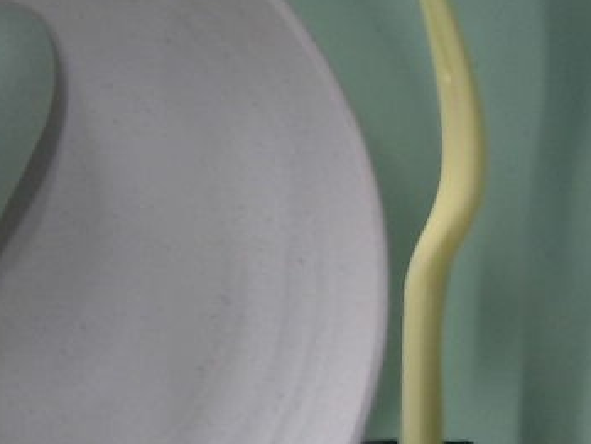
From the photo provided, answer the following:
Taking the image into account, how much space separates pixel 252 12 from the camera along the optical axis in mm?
173

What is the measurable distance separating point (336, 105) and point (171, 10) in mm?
47

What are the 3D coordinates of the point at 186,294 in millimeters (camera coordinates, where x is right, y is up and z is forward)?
(-27, -18, 198)

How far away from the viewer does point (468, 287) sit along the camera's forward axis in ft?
0.63

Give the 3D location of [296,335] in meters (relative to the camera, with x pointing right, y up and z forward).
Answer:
(0.000, -0.027, 0.191)

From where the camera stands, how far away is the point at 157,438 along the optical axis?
20.1 centimetres

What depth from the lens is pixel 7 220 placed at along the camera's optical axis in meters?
0.20

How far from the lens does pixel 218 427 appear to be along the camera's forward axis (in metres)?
0.20

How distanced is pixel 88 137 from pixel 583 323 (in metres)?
0.13

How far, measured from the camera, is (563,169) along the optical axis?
0.19m

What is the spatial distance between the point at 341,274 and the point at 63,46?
0.09 meters

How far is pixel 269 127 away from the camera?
184 mm

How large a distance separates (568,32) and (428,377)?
0.307 ft

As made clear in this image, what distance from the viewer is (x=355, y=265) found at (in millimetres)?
179

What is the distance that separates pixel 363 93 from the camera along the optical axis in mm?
191

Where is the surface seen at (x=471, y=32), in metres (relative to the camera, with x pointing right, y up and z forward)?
(0.043, 0.046, 0.187)

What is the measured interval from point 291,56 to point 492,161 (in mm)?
56

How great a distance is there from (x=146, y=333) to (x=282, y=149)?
2.31 inches
